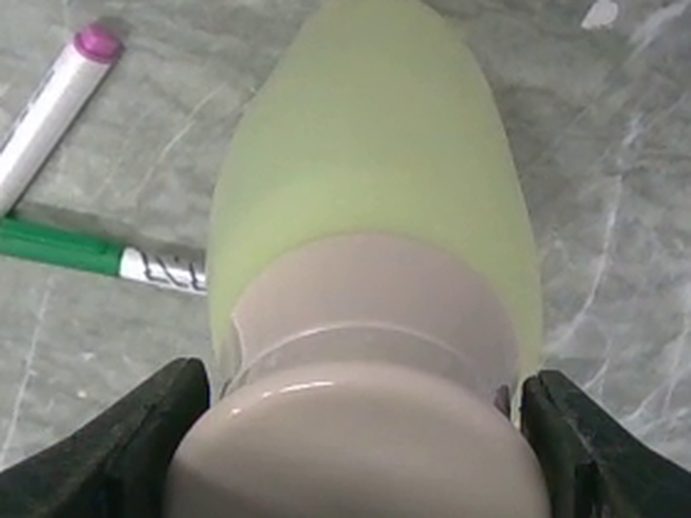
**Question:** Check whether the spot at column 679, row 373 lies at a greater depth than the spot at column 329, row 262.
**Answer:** yes

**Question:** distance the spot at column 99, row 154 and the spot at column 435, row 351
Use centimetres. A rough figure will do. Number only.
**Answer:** 21

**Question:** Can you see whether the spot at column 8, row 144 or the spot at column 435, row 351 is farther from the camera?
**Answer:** spot at column 8, row 144

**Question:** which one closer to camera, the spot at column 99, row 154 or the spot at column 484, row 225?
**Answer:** spot at column 484, row 225

